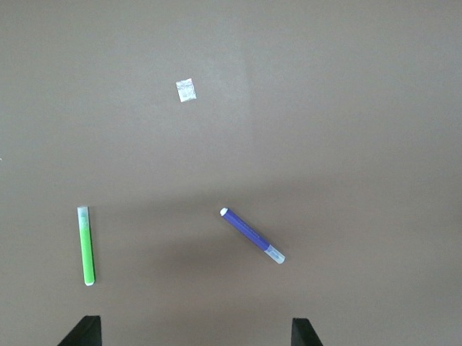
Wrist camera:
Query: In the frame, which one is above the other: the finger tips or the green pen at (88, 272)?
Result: the green pen at (88, 272)
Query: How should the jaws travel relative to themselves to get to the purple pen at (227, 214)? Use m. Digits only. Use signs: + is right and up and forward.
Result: 0.025, 0.014, 0.349
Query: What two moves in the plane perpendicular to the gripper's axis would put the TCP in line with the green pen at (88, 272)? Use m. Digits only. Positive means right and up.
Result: -0.202, -0.082
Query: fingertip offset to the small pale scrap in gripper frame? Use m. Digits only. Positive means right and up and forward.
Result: -0.039, 0.206, 0.332
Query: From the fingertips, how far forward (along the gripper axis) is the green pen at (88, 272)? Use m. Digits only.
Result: 0.355
